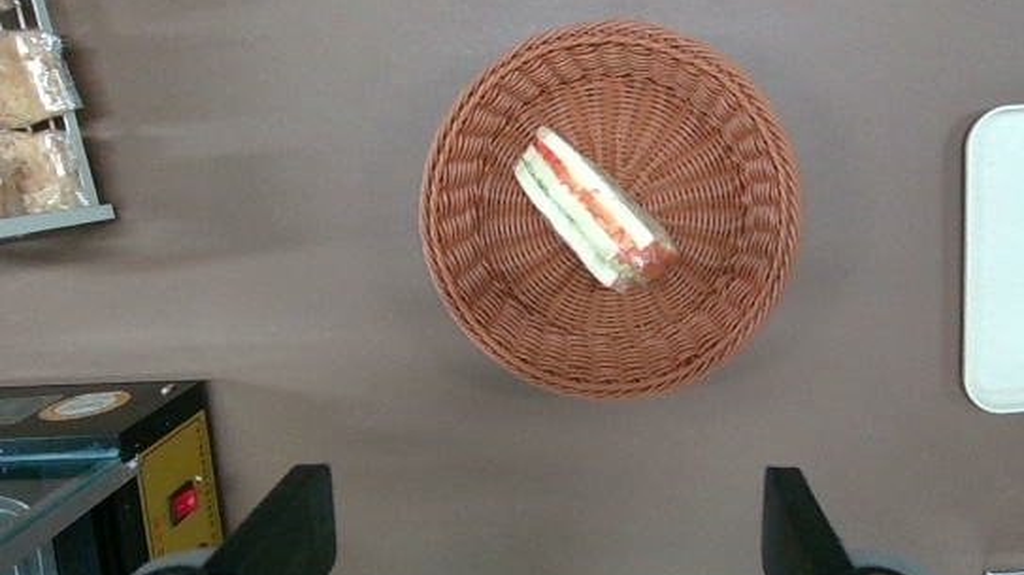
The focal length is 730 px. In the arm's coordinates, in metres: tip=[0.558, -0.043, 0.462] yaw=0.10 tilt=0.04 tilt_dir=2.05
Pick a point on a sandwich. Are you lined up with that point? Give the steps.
Sandwich: at (594, 212)
Spot straight below the gripper: (595, 256)
Gap right in the image ≈ 0.000 m
Gap up in the image ≈ 0.028 m
Image right, in the arm's axes = (cos(yaw), sin(yaw)) = (cos(0.10), sin(0.10)) = (0.995, 0.100)
Image up, in the arm's axes = (-sin(yaw), cos(yaw)) = (-0.100, 0.995)
Move = gap right × image right + gap up × image up = 0.000 × (0.995, 0.100) + 0.028 × (-0.100, 0.995) = (-0.003, 0.028) m
Target = tip + move = (0.558, -0.043) + (-0.003, 0.028) = (0.555, -0.015) m
Length of the move = √((-0.003)² + 0.028²) = 0.028 m
Lined up (within 0.02 m)? 0.028 ≥ 0.02, so no
